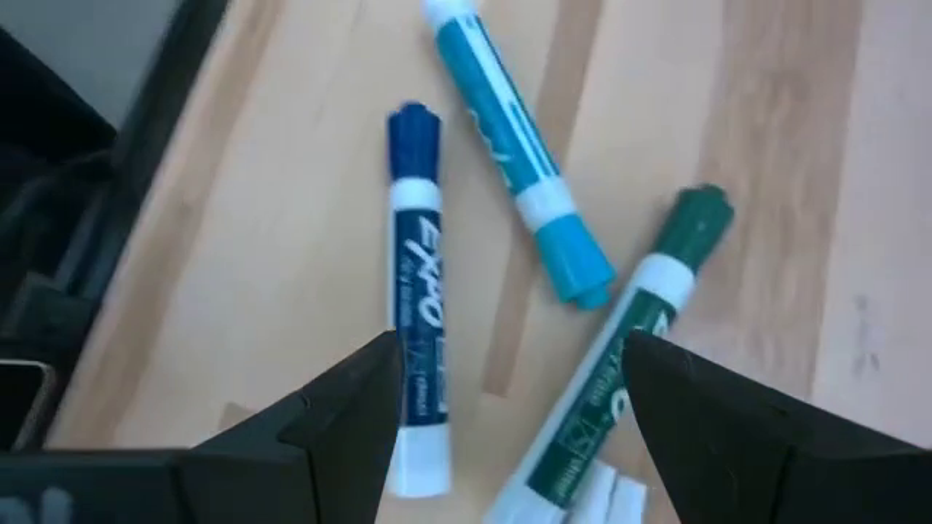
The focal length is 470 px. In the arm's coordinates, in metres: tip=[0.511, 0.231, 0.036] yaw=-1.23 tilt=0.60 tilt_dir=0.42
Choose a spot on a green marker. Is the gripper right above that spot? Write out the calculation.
Green marker: pixel (626, 350)
Spot straight below the gripper: (507, 353)
Gap right in the image ≈ 0.025 m
Gap up in the image ≈ -0.001 m
Image right, in the arm's axes = (cos(yaw), sin(yaw)) = (cos(-1.23), sin(-1.23)) = (0.334, -0.942)
Image up, in the arm's axes = (-sin(yaw), cos(yaw)) = (0.942, 0.334)
Move = gap right × image right + gap up × image up = 0.025 × (0.334, -0.942) + (-0.001) × (0.942, 0.334) = (0.007, -0.024) m
New position = tip + move = (0.511, 0.231) + (0.007, -0.024) = (0.518, 0.207) m
Length of the move = √(0.007² + (-0.024)²) = 0.025 m
Lined up (within 0.02 m)? 0.025 ≥ 0.02, so no
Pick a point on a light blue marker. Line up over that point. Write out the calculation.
Light blue marker: pixel (517, 146)
Spot straight below the gripper: (507, 353)
Gap right in the image ≈ 0.004 m
Gap up in the image ≈ 0.063 m
Image right, in the arm's axes = (cos(yaw), sin(yaw)) = (cos(-1.23), sin(-1.23)) = (0.334, -0.942)
Image up, in the arm's axes = (-sin(yaw), cos(yaw)) = (0.942, 0.334)
Move = gap right × image right + gap up × image up = 0.004 × (0.334, -0.942) + 0.063 × (0.942, 0.334) = (0.061, 0.017) m
New position = tip + move = (0.511, 0.231) + (0.061, 0.017) = (0.572, 0.248) m
Length of the move = √(0.061² + 0.017²) = 0.063 m
Lined up before moving (within 0.02 m)? 0.063 ≥ 0.02, so no
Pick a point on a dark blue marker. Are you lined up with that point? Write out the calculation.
Dark blue marker: pixel (411, 277)
Spot straight below the gripper: (507, 353)
Gap right in the image ≈ -0.028 m
Gap up in the image ≈ 0.022 m
Image right, in the arm's axes = (cos(yaw), sin(yaw)) = (cos(-1.23), sin(-1.23)) = (0.334, -0.942)
Image up, in the arm's axes = (-sin(yaw), cos(yaw)) = (0.942, 0.334)
Move = gap right × image right + gap up × image up = -0.028 × (0.334, -0.942) + 0.022 × (0.942, 0.334) = (0.011, 0.034) m
New position = tip + move = (0.511, 0.231) + (0.011, 0.034) = (0.522, 0.265) m
Length of the move = √(0.011² + 0.034²) = 0.036 m
Lined up (within 0.02 m)? 0.036 ≥ 0.02, so no
